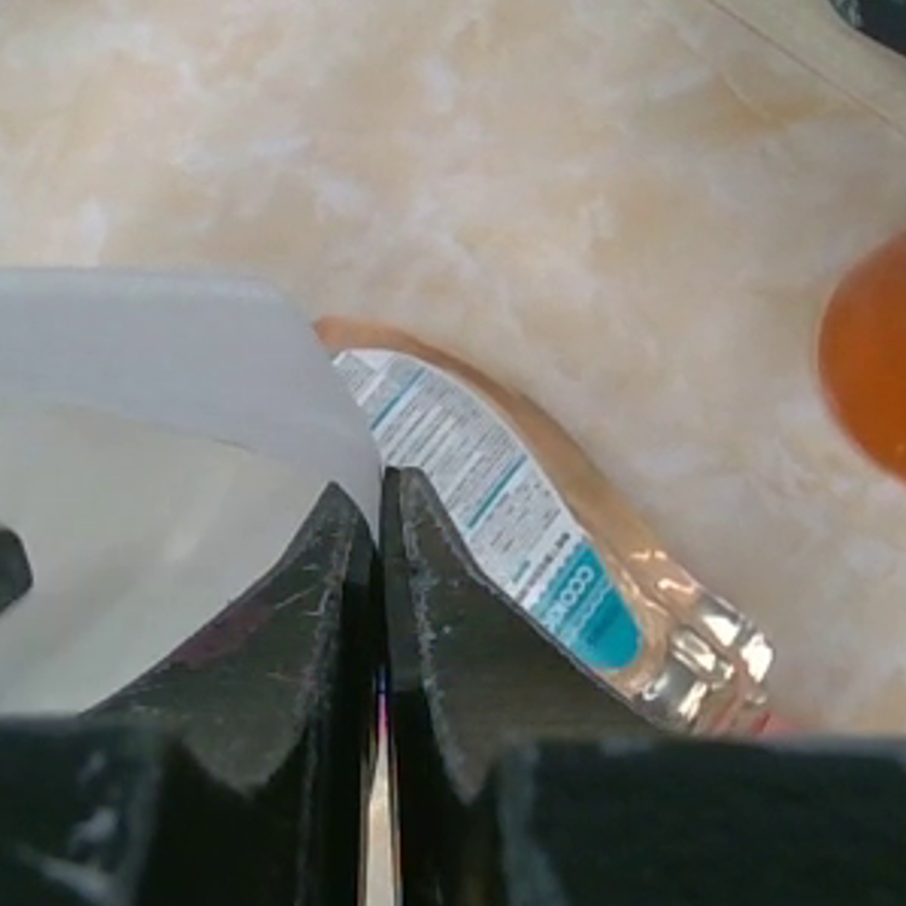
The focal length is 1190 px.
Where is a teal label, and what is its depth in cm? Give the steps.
Location: (583, 610)
Edges: (558, 577), (635, 654)
Span in the image = √((635 − 558)² + (654 − 577)²) = 109 px
Real span ≈ 2.9 cm
Distance from the camera = focal length × real span / span in the image = 1190 × 2.9 / 109 = 31.7 cm
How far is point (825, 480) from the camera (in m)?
0.380
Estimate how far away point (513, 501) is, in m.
0.333
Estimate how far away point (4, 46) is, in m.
0.459
